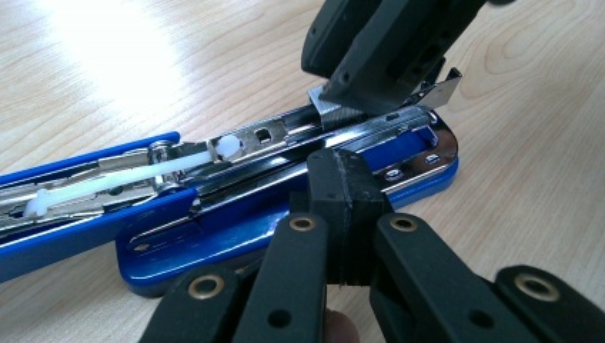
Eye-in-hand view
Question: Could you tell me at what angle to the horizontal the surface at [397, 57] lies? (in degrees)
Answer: 80

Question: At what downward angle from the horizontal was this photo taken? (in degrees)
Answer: 56

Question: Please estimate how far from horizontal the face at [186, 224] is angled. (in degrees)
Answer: 70

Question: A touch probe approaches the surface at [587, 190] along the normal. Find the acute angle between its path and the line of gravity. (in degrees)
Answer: 0

